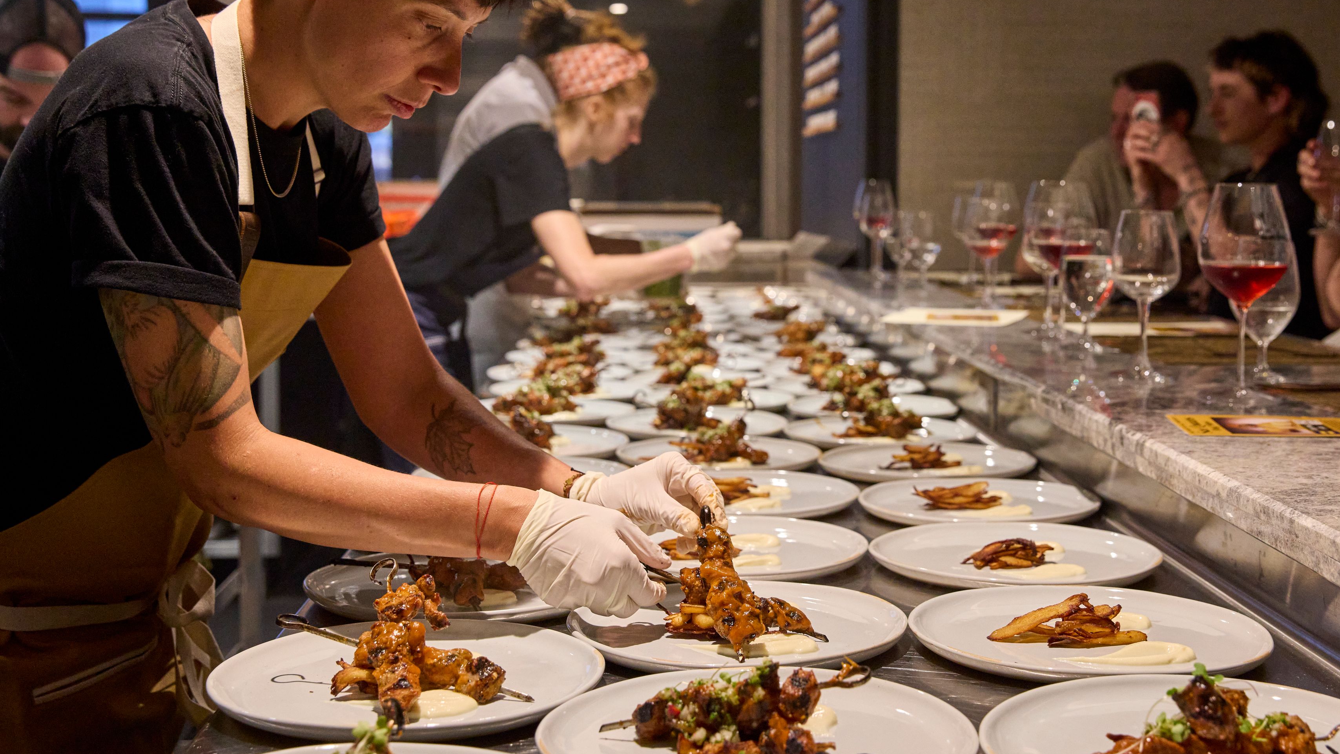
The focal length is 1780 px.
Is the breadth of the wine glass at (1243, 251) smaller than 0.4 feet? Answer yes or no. Yes
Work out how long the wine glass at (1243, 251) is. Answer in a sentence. The longest visible dimension of the wine glass at (1243, 251) is 0.7 feet.
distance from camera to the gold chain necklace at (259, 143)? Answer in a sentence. From the viewpoint of this photo, the gold chain necklace at (259, 143) is 4.8 feet away.
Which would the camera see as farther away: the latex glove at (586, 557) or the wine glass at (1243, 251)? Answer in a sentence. Of the pair the latex glove at (586, 557) and the wine glass at (1243, 251), the one farther out is the wine glass.
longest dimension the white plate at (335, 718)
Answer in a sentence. From one end to the other, the white plate at (335, 718) is roughly 0.9 feet.
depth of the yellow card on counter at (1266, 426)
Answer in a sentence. The range from the camera to the yellow card on counter at (1266, 426) is 5.1 feet.
